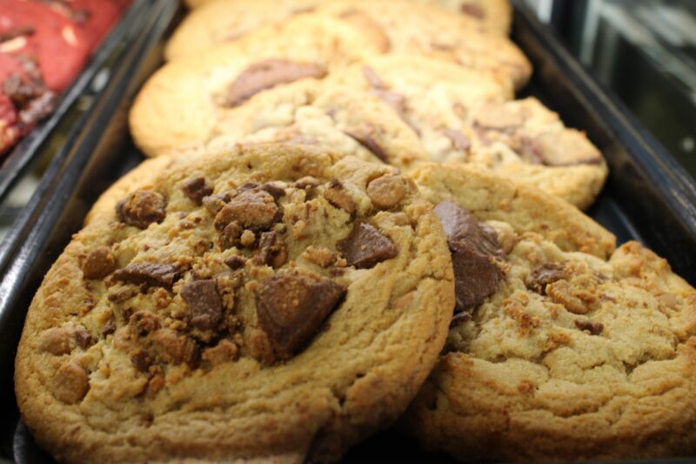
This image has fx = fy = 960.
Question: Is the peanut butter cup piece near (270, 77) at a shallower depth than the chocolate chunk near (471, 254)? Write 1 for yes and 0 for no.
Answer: 0

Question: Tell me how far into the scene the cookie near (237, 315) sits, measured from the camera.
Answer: Its depth is about 22.2 cm.

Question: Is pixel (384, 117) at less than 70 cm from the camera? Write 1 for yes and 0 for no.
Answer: 1

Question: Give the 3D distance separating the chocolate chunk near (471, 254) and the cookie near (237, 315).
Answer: Roughly 6.1 cm.

